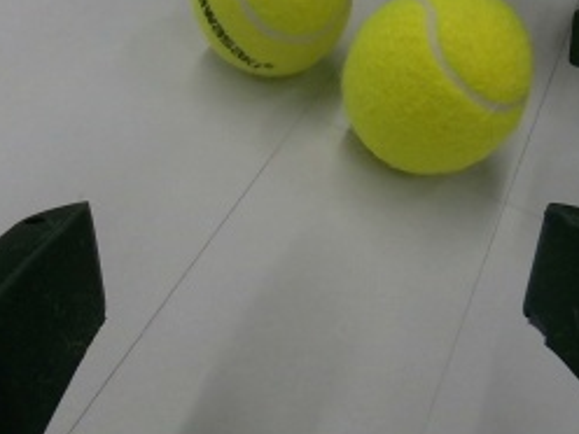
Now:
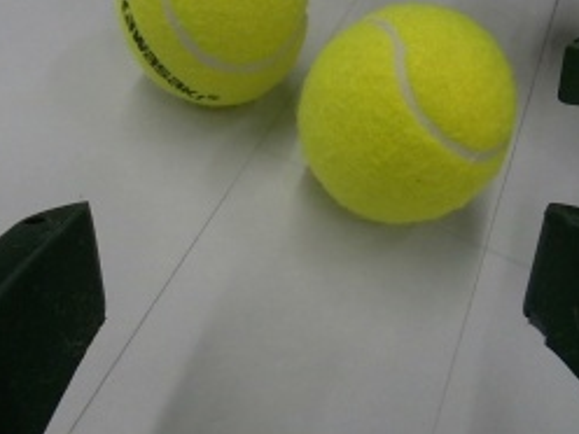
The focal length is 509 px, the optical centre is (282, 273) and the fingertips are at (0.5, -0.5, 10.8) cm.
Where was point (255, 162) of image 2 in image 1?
[301, 125]
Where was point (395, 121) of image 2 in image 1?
[426, 74]
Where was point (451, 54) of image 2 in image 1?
[476, 20]
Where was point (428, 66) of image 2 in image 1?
[455, 29]
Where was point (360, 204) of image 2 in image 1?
[394, 152]
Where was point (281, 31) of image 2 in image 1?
[330, 7]
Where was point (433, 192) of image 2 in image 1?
[458, 139]
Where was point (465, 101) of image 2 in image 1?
[486, 58]
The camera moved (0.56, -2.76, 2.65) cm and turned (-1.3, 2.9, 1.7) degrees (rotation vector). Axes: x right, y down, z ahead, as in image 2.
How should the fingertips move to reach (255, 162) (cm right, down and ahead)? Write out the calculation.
Match in image 1: (301, 125)
Lens distortion: small
With the camera's turn undone = (301, 125) rotated by (1.3, -2.9, -1.7) degrees = (271, 112)
Disparity in y = 112 - 162 = -50 px
Pixels from centre = 112 - 273 = -161 px
Depth = (focal length * move down - pixels from centre * move ahead) / disparity = (509 * (-2.76) - (-161) * 2.65) / (-50) = (-1404.84 - (-426.65)) / (-50) = -978.19 / (-50) = 19.6 cm
Right of the camera = (x - centre x) * depth / focal length = (255 - 282) * 19.6 / 509 = -1.0 cm
Down from the camera = (y - centre y) * depth / focal length = (162 - 273) * 19.6 / 509 = -4.3 cm
From the fingertips = (right, down, depth) - fingertips = (-1.0, -4.3, 19.6) - (0.5, -0.5, 10.8) = (-1.5, -3.8, 8.8) cm
Between the fingers? no
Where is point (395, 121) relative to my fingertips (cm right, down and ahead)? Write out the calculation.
Match in image 1: (426, 74)
Lens distortion: small
With the camera's turn undone = (426, 74) rotated by (1.3, -2.9, -1.7) degrees = (394, 59)
Disparity in y = 59 - 121 = -62 px
Pixels from centre = 59 - 273 = -214 px
Depth = (focal length * move down - pixels from centre * move ahead) / disparity = (509 * (-2.76) - (-214) * 2.65) / (-62) = (-1404.84 - (-567.1)) / (-62) = -837.74 / (-62) = 13.5 cm
Right of the camera = (x - centre x) * depth / focal length = (395 - 282) * 13.5 / 509 = 3.0 cm
Down from the camera = (y - centre y) * depth / focal length = (121 - 273) * 13.5 / 509 = -4.0 cm
From the fingertips = (right, down, depth) - fingertips = (3.0, -4.0, 13.5) - (0.5, -0.5, 10.8) = (2.5, -3.5, 2.7) cm
Between the fingers? no
